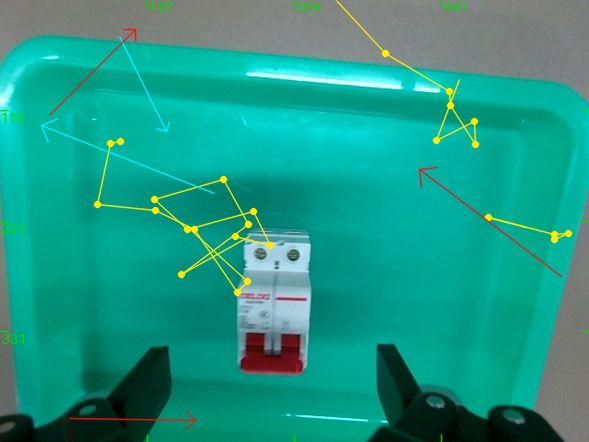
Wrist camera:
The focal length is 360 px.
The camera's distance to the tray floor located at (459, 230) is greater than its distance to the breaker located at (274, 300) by 6 centimetres.
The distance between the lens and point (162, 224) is 23 centimetres.
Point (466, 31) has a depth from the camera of 21 centimetres.
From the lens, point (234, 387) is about 26 centimetres away.
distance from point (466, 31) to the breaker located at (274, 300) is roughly 19 centimetres
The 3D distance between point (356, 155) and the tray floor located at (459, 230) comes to 8 centimetres.
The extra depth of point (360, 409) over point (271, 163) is 4 centimetres.
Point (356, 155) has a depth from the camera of 22 centimetres.
